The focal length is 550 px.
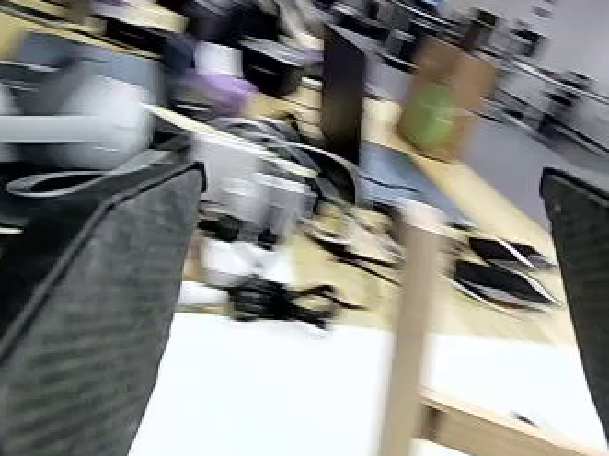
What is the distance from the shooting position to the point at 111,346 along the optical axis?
0.08 m

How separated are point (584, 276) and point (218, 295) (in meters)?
0.50

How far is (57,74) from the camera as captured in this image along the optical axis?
638mm

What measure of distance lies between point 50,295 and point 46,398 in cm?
1.1

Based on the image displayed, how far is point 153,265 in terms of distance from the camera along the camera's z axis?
0.09 meters

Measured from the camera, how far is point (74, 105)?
0.62 m

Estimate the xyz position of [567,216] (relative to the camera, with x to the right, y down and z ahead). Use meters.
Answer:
(0.042, -0.002, 0.085)

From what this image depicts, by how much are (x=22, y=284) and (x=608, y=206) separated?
7.1cm

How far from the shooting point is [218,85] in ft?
3.44

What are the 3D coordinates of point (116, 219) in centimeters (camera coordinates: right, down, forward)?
(-2.3, -0.1, 7.5)

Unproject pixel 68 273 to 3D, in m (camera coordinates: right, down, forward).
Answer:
(-0.025, 0.005, 0.066)

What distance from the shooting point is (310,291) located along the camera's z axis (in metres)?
0.62

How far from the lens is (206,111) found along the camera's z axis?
1.03 m

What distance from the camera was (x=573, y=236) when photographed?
83 mm

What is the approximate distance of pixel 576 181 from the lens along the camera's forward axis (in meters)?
0.08

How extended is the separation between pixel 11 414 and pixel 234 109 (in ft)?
3.41
